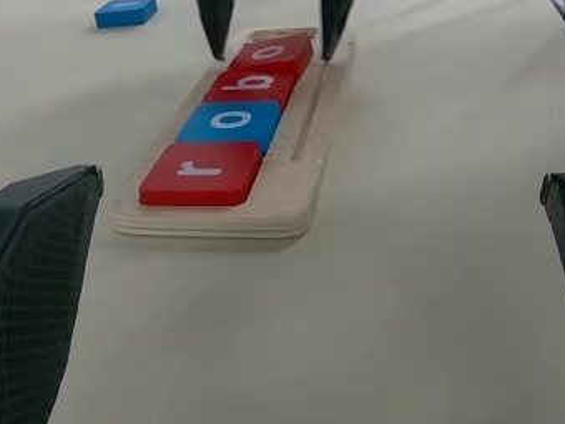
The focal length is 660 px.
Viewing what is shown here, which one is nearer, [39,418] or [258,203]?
[39,418]

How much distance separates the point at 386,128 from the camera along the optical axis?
0.230 meters

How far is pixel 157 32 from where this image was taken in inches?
13.52

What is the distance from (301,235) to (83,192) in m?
0.095

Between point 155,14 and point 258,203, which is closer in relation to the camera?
point 258,203

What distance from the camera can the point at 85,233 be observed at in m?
0.098

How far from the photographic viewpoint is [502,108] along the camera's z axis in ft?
0.767

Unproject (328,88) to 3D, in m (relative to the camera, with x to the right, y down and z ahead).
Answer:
(0.017, -0.046, 0.244)

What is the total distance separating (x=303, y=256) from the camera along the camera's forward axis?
175 millimetres

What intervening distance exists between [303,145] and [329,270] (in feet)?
0.184

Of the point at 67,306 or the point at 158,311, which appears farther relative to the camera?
the point at 158,311

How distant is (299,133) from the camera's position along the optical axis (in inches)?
8.58

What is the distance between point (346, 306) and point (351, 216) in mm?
38

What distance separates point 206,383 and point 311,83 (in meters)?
0.140

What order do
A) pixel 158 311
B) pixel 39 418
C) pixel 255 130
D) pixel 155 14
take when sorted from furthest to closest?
pixel 155 14
pixel 255 130
pixel 158 311
pixel 39 418

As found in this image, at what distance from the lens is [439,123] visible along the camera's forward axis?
0.228 meters

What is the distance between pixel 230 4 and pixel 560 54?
0.462ft

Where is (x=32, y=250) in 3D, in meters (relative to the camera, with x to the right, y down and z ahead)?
(-0.028, 0.004, 0.074)

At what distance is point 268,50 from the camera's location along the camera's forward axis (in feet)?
0.863

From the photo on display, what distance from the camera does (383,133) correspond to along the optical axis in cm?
22.6

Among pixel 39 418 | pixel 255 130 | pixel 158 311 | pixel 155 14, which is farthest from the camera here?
pixel 155 14

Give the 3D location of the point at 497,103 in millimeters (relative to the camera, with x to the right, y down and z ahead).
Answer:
(79, -40, 238)
